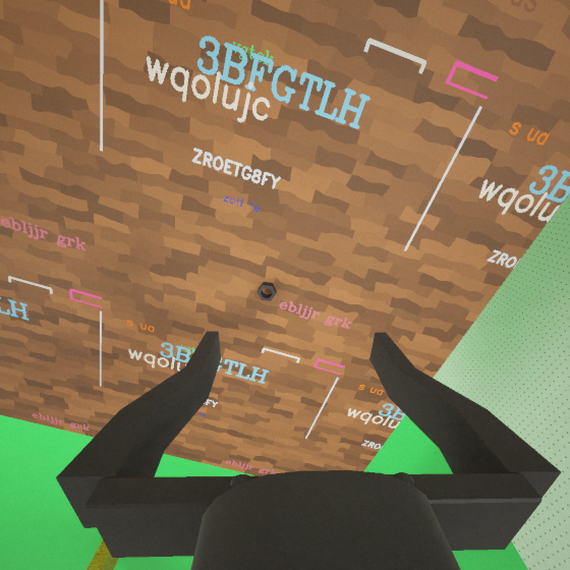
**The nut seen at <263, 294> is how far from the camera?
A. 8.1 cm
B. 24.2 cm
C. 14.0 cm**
B. 24.2 cm

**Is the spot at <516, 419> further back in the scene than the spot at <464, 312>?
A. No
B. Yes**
B. Yes

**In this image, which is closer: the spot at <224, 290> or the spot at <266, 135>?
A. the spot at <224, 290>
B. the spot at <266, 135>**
B. the spot at <266, 135>

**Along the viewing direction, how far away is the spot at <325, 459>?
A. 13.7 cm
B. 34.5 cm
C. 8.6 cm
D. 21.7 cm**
B. 34.5 cm

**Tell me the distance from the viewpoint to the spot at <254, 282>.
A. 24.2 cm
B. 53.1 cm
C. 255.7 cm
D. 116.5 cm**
A. 24.2 cm

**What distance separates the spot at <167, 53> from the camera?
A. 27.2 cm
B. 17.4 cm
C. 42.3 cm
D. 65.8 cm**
B. 17.4 cm

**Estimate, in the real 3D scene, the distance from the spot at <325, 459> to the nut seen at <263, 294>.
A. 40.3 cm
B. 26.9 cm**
B. 26.9 cm

